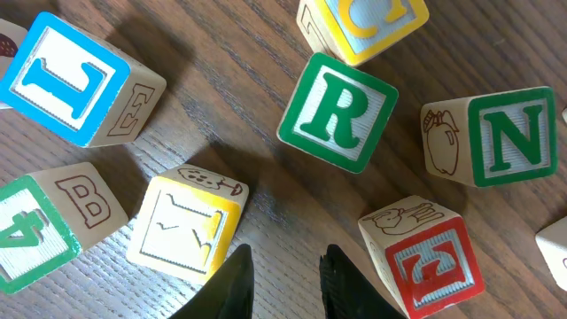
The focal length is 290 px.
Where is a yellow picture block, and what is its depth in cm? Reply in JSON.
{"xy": [187, 225], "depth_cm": 9.1}
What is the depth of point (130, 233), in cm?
12.1
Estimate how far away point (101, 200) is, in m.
0.110
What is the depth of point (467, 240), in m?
0.096
